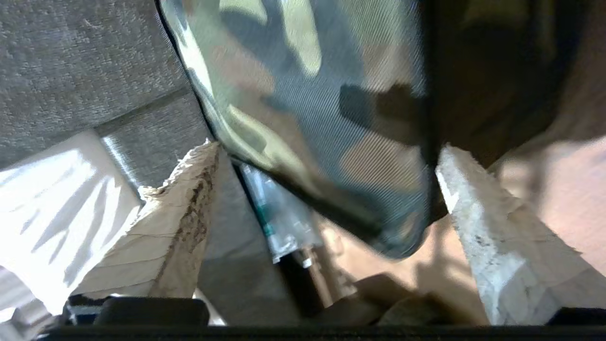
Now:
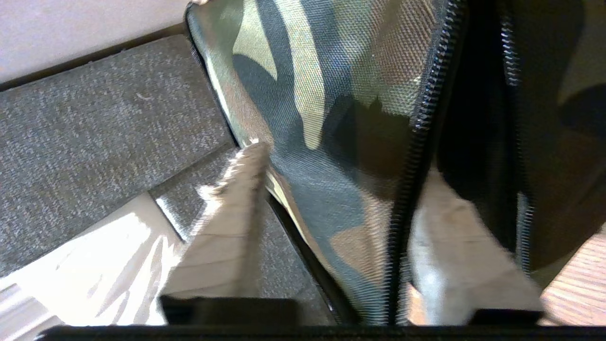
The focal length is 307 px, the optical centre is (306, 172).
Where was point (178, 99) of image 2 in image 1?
[132, 33]
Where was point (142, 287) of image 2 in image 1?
[83, 226]
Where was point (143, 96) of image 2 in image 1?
[92, 23]
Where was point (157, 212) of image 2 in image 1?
[103, 151]
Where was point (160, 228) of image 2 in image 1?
[106, 167]
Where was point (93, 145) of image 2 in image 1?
[31, 70]
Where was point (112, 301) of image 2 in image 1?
[49, 238]
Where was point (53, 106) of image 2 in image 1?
out of view
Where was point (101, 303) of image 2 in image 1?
[37, 240]
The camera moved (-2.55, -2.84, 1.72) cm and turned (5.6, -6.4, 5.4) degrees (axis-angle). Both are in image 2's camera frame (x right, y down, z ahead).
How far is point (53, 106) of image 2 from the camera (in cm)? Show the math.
In image 1: out of view, so can't triangulate
Depth ≈ 51.9 cm
